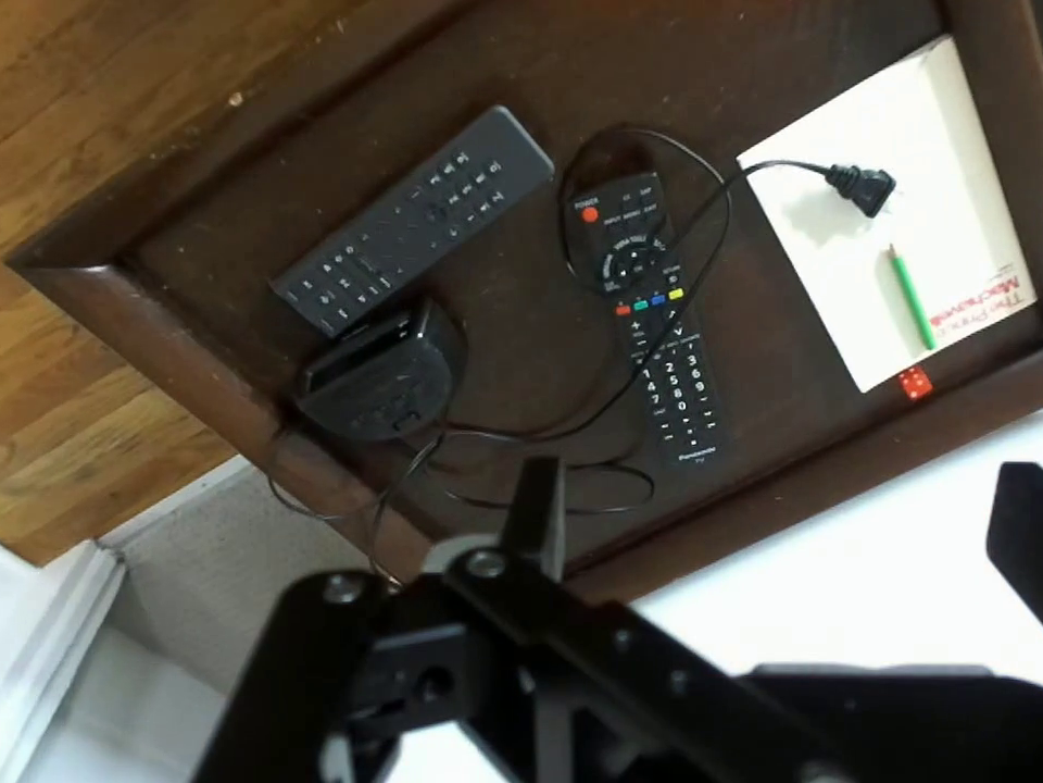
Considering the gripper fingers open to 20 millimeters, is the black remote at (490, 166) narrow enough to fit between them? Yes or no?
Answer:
no
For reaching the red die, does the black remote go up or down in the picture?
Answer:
down
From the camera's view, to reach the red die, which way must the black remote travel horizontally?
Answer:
right
